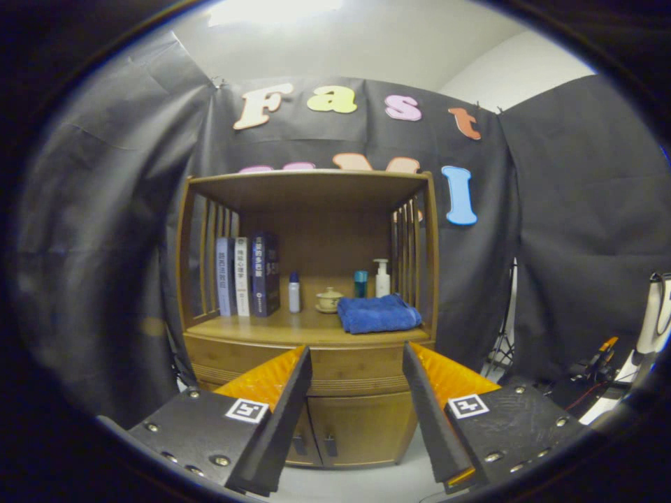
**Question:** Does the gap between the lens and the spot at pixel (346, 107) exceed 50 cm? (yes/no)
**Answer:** Yes.

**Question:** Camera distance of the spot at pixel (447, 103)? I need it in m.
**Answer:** 0.90 m.

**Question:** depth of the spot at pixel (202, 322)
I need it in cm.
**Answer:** 48 cm.

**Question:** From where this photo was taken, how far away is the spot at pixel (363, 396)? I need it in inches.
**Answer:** 15 in.

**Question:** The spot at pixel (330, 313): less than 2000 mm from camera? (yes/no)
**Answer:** Yes.

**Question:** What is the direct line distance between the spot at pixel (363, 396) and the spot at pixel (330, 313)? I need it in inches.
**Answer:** 12 in.

